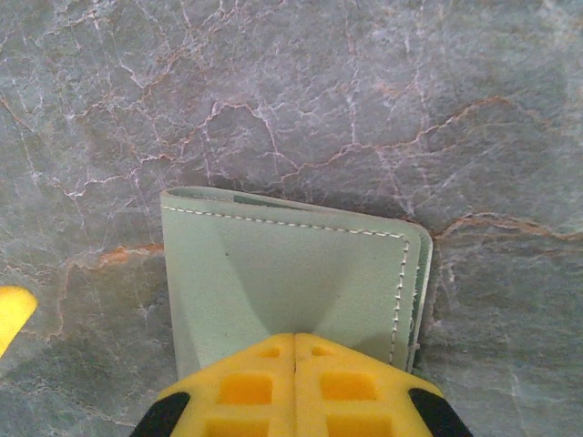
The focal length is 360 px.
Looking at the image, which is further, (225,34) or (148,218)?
(148,218)

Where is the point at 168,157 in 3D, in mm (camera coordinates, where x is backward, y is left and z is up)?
(-120, 43, 20)

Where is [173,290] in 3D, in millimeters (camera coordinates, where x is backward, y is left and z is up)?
(-111, 38, -24)

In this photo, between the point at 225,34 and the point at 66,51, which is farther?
the point at 66,51

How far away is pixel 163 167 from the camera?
0.401ft

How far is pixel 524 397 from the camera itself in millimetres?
87

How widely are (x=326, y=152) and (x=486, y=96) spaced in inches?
1.55

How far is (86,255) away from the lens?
152 mm

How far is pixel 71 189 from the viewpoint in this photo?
0.147 metres

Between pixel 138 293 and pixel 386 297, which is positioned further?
pixel 138 293

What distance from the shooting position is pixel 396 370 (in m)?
0.070

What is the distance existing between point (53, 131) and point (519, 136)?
0.534 feet

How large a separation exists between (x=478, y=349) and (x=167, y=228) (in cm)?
9.1

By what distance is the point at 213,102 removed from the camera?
108mm

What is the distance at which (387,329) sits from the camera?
89mm

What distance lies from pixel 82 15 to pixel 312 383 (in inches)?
5.51

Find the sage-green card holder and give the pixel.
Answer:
[291,274]

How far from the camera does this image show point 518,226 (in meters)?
0.080
